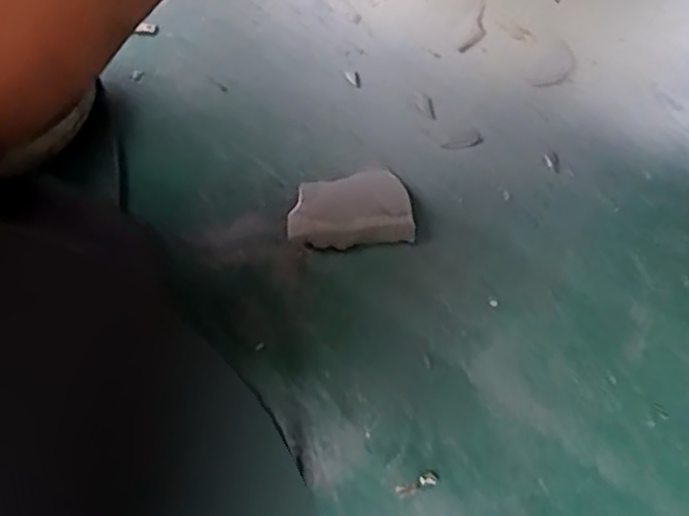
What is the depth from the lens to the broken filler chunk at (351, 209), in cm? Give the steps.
Opposite edges: (287, 218), (412, 203)
True size across the line of sight: about 10.6 cm
Apparent size = sqrt((412 - 287)^2 + (218 - 203)^2) = 126 px
Focal length: about 710 px
Depth = focal length * true size / apparent size = 710 * 10.6 / 126 = 59.7 cm
